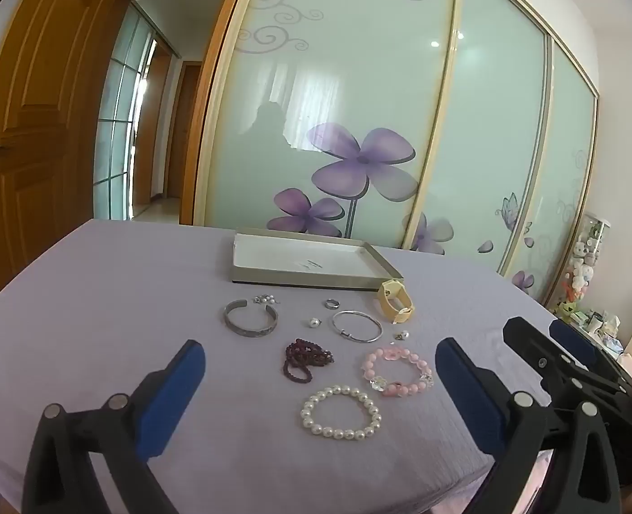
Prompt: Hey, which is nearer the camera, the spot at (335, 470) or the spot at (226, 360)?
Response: The spot at (335, 470).

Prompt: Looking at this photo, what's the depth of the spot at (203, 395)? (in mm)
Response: Approx. 213 mm.

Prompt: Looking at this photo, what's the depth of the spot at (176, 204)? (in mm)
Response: Approx. 3415 mm.

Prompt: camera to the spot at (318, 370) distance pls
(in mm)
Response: Approx. 278 mm.

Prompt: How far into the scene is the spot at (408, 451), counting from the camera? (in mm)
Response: Approx. 191 mm.

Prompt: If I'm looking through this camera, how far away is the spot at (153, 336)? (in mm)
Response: Approx. 261 mm.

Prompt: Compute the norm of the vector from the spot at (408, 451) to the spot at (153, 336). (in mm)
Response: Approx. 285 mm.

